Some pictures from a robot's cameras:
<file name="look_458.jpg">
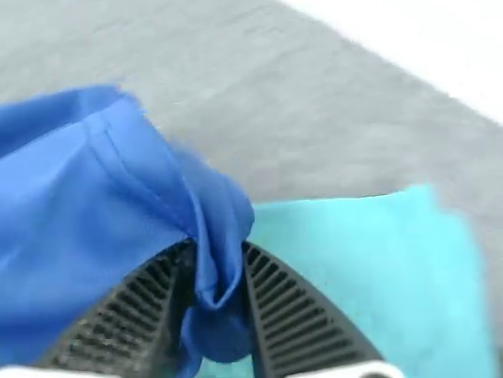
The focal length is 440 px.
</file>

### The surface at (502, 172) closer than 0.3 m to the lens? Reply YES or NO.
NO

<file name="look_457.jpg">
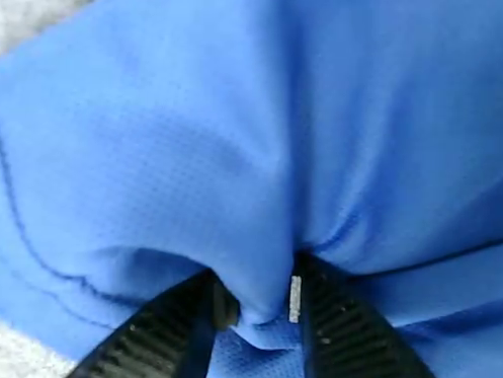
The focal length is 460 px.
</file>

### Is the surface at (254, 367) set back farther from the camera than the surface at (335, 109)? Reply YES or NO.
YES

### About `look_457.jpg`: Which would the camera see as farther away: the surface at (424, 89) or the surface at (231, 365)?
I'd go with the surface at (231, 365).

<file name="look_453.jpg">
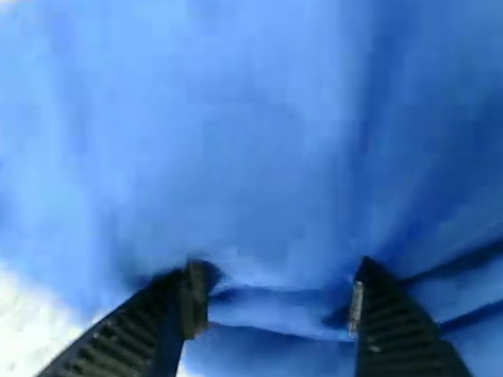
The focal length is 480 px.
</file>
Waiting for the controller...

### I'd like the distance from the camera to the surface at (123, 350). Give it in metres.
That's 0.092 m.

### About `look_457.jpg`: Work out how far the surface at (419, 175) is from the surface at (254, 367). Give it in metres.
Around 0.070 m, point to point.

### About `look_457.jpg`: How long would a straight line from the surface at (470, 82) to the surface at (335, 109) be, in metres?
I'd say 0.029 m.

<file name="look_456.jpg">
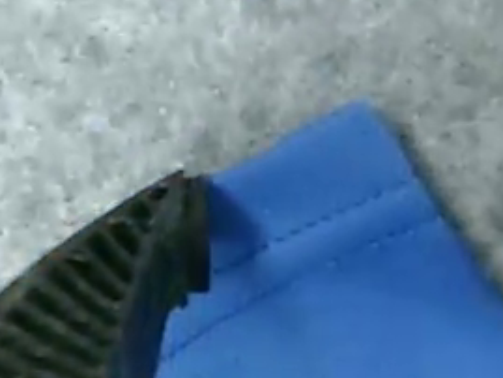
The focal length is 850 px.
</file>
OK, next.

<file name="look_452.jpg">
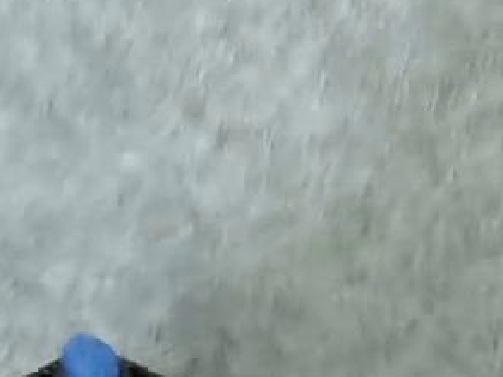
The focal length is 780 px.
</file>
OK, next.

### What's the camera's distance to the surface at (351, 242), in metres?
Depth: 0.183 m.

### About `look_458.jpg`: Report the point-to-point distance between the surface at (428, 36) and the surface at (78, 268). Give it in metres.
approx 0.422 m

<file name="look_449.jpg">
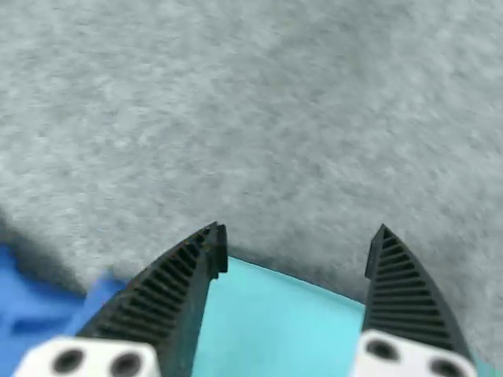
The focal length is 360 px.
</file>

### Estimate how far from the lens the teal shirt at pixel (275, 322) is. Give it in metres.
The depth is 0.214 m.

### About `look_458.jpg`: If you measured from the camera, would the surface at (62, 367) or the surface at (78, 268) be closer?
The surface at (62, 367) sits closer.

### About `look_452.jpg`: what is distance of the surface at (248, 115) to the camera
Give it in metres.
0.178 m or so.

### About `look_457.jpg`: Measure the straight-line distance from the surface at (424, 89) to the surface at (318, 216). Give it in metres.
My estimate is 0.038 m.

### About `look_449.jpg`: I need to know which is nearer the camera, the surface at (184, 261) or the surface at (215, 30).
The surface at (184, 261) is the nearer one.

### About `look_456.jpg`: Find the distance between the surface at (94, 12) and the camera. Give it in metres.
Approximately 0.119 m.

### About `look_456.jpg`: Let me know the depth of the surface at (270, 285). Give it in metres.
That's 0.122 m.

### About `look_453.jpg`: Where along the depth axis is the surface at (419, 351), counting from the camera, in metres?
0.092 m or so.

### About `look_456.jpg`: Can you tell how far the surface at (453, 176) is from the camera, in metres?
0.120 m, roughly.

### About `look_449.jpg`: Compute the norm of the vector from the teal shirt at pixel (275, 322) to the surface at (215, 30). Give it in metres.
My estimate is 0.181 m.

